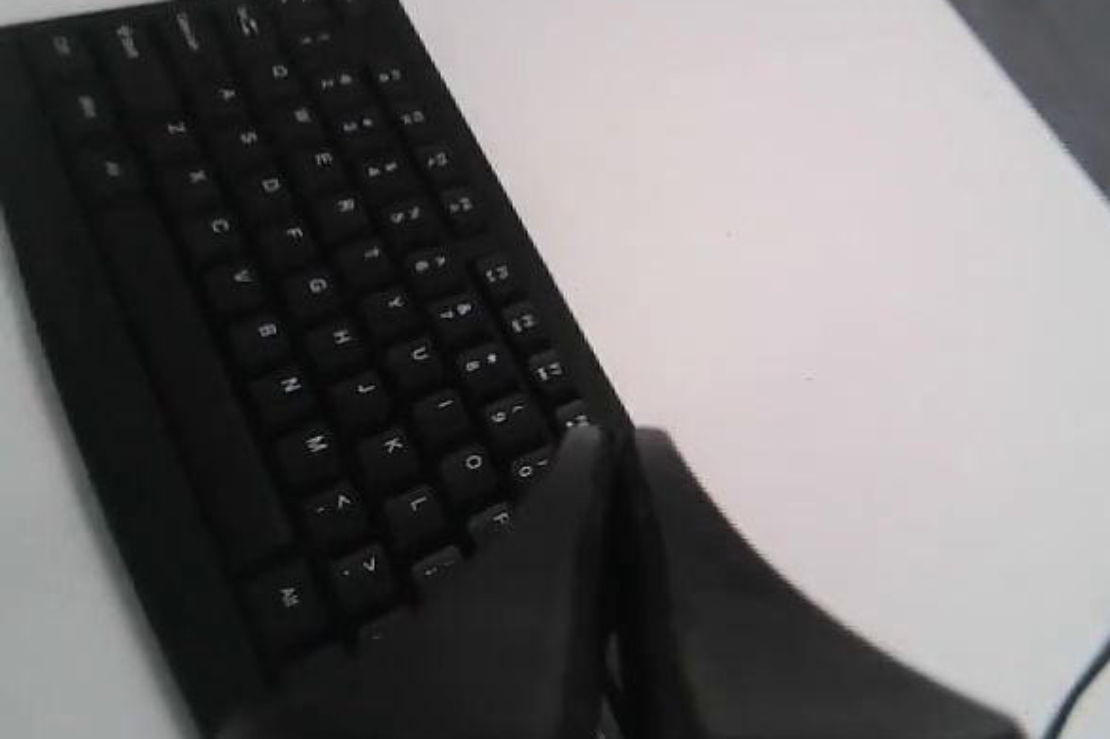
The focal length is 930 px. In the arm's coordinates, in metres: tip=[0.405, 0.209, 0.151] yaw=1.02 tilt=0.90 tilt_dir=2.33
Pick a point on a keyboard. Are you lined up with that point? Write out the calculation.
Keyboard: pixel (248, 246)
Where the gripper would land if it went straight down: (405, 683)
Gap right in the picture: about -0.064 m
Gap up in the picture: about 0.120 m
Picture right, in the arm's axes = (cos(yaw), sin(yaw)) = (cos(1.02), sin(1.02)) = (0.523, 0.852)
Picture up, in the arm's axes = (-sin(yaw), cos(yaw)) = (-0.852, 0.523)
Move = gap right * picture right + gap up * picture up = -0.064 * (0.523, 0.852) + 0.120 * (-0.852, 0.523) = (-0.136, 0.008) m
Target = tip + move = (0.405, 0.209) + (-0.136, 0.008) = (0.269, 0.217) m
Length of the move = sqrt((-0.136)^2 + 0.008^2) = 0.136 m
Lined up (within 0.02 m)? 0.136 >= 0.02, so no
